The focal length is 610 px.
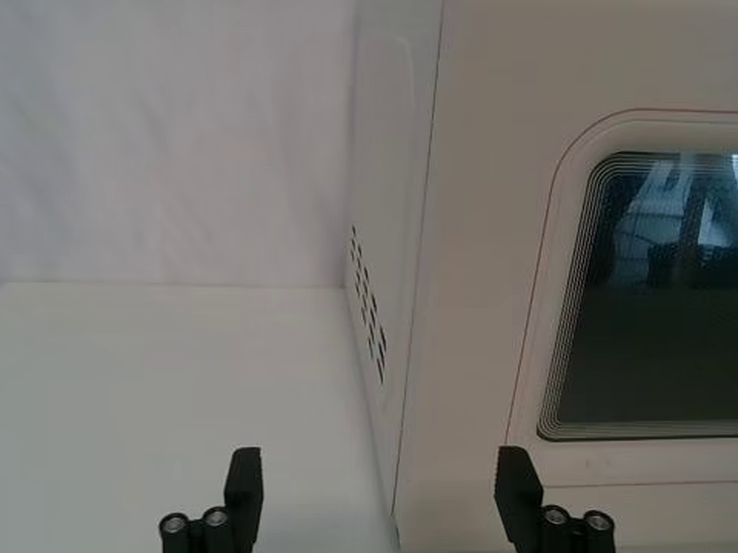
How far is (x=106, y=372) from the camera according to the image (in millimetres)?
409

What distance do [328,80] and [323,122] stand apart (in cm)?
3.4

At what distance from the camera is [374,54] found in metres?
0.369

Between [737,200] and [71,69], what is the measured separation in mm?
455

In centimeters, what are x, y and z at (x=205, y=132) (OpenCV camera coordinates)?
(-13.5, -11.8, 49.4)

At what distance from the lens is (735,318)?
0.252 m

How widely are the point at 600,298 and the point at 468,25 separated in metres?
0.116

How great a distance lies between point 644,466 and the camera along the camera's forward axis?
0.892 feet

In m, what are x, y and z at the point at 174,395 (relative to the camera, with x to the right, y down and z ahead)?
(-0.126, 0.077, 0.393)

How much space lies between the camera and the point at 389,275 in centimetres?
29.6

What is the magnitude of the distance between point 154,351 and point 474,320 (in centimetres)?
29.0

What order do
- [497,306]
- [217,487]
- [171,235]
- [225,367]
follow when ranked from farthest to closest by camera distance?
[171,235] → [225,367] → [217,487] → [497,306]

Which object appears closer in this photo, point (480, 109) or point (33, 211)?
point (480, 109)

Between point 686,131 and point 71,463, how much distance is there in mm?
331

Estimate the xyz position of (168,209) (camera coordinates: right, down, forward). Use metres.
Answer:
(-0.174, -0.058, 0.519)

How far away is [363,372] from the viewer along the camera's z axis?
39.4cm

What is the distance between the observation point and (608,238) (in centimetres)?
22.6

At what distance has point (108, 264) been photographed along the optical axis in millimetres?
536

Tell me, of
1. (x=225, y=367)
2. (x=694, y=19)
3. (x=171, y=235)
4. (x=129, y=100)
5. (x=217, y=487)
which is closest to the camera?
(x=694, y=19)

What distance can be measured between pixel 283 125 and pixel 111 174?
15.1cm

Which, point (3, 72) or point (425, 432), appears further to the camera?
point (3, 72)

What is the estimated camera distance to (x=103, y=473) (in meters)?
0.322

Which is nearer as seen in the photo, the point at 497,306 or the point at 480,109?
the point at 480,109
